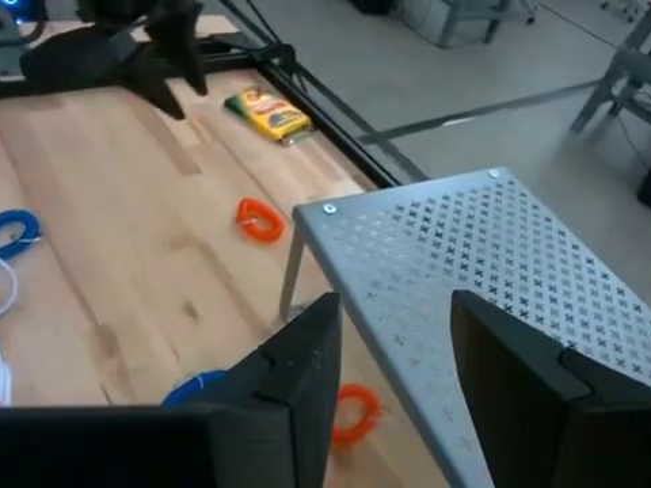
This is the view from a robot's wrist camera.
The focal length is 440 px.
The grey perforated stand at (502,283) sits 0.30 m from the camera.
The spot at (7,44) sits 0.56 m from the camera.
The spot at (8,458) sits 0.04 m from the camera.
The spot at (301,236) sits 0.31 m from the camera.
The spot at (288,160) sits 0.57 m from the camera.
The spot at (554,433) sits 0.06 m from the camera.
